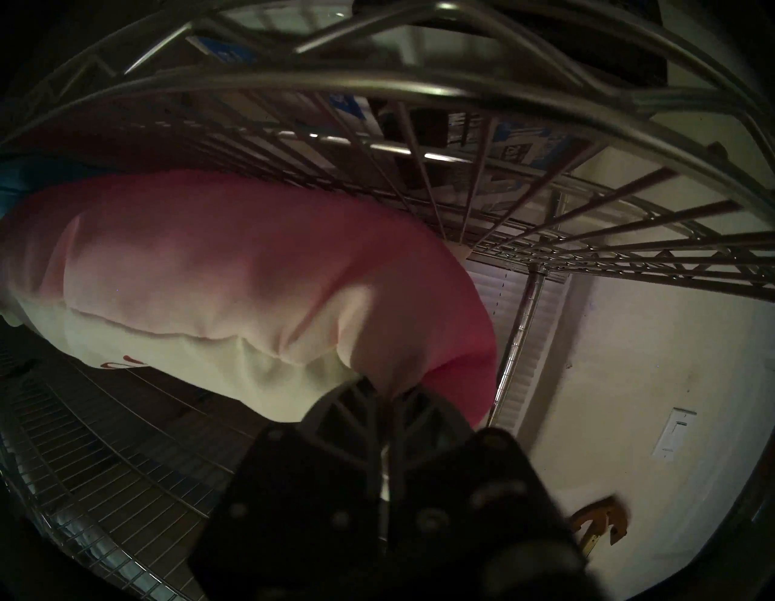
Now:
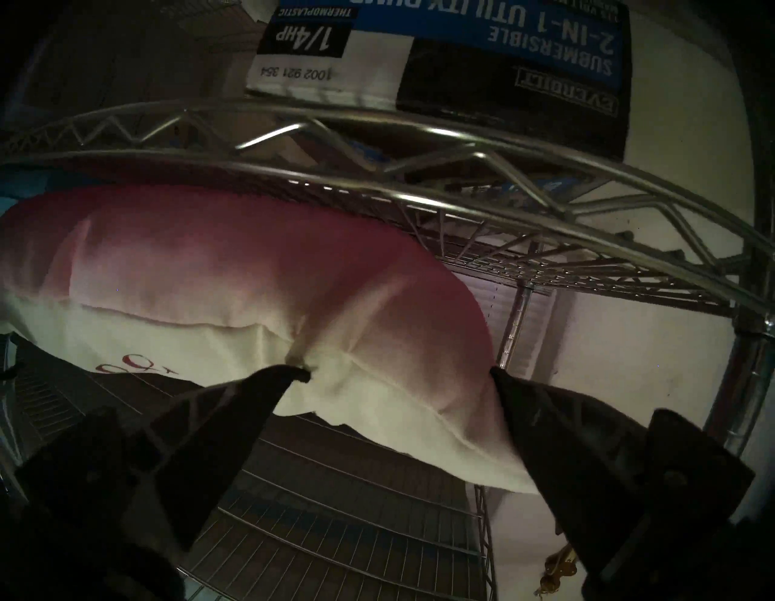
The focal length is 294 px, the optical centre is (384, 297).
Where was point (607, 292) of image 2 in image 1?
[635, 275]
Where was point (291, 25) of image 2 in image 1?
out of view
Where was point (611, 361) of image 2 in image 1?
[629, 354]
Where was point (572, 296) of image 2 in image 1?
[590, 282]
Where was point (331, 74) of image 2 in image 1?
out of view
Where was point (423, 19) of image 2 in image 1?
out of view
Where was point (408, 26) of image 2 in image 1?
out of view
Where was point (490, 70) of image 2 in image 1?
out of view
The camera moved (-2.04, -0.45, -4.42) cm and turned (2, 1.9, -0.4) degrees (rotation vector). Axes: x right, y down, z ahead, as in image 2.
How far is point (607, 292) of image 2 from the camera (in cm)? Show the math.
Same point in image 1: (635, 275)
Lens distortion: too large to triangulate
Depth ≈ 25.6 cm
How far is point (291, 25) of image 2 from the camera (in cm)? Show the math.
Same point in image 1: out of view, so can't triangulate
Depth ≈ 13.6 cm
